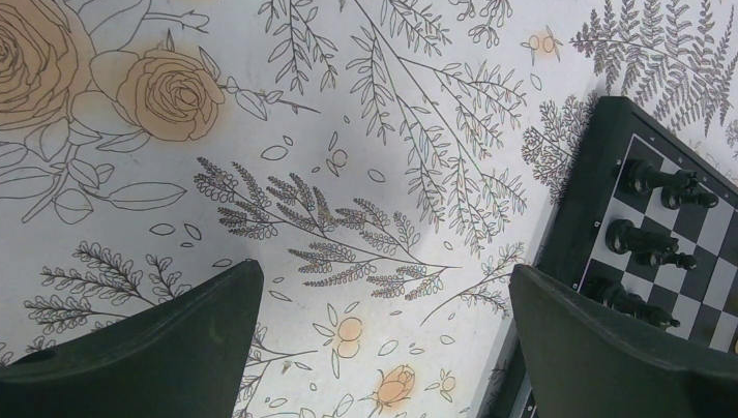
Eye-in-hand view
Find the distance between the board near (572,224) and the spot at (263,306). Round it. 15 cm
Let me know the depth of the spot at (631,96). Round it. 23 cm
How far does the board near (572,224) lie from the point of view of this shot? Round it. 21 cm
